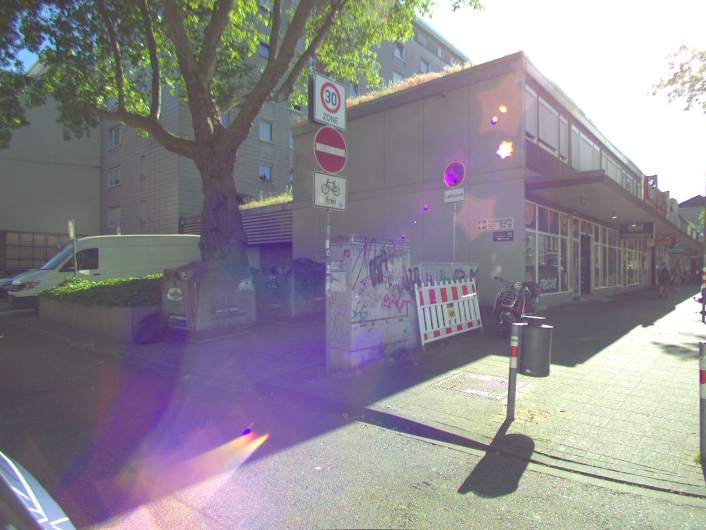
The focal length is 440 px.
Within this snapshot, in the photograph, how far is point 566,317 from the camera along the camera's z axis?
36.1 feet

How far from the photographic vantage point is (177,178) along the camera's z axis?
2558cm

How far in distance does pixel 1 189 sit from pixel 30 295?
2041 cm

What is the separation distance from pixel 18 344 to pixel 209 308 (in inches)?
176

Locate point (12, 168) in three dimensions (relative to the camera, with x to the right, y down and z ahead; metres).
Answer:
(-22.31, -6.19, 30.01)

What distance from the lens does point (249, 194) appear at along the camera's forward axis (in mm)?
29111

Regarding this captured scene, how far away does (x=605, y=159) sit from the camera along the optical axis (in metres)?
19.9

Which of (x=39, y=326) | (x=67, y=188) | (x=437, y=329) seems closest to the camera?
(x=437, y=329)

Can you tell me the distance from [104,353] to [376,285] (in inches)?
227

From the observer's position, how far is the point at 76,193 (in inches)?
1285

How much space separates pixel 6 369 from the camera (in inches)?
285

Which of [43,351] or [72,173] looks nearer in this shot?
[43,351]

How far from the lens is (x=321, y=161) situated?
5.54m

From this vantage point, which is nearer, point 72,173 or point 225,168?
point 225,168

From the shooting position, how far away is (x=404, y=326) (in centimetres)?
690

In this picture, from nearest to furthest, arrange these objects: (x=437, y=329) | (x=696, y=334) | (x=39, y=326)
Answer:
1. (x=437, y=329)
2. (x=696, y=334)
3. (x=39, y=326)

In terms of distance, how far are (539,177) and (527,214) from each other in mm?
1133

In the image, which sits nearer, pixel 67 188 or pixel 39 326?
pixel 39 326

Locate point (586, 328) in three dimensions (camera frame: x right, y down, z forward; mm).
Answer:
(5001, 1322, 9202)

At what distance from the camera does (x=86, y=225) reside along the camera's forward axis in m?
33.1

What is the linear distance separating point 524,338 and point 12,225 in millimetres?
33770

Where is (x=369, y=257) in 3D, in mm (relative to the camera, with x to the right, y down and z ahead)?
(254, -107, 6286)

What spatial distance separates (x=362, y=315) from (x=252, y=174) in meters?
24.9
